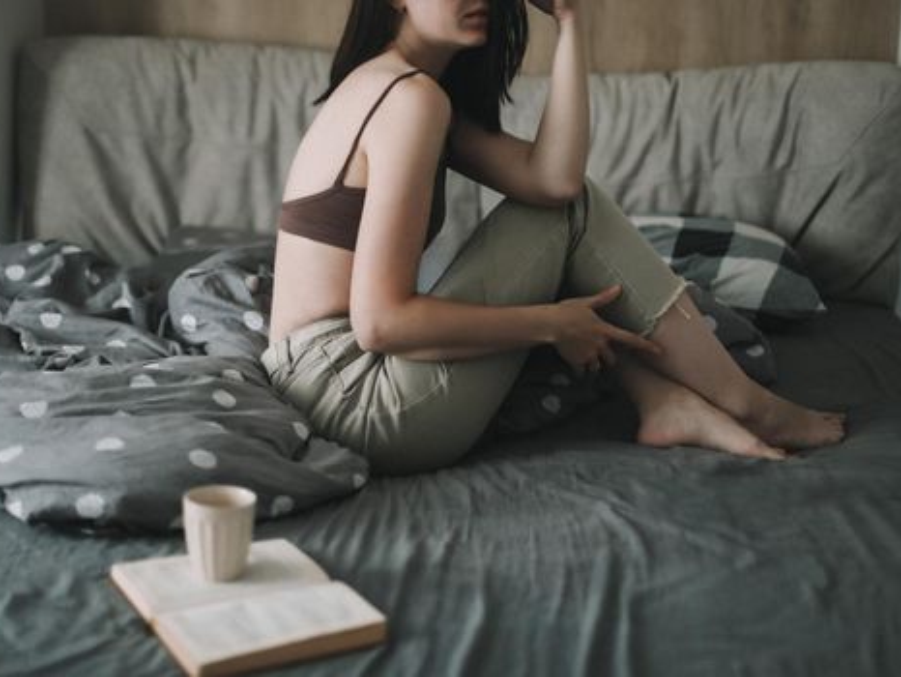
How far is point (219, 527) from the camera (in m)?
1.176
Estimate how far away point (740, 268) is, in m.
2.346
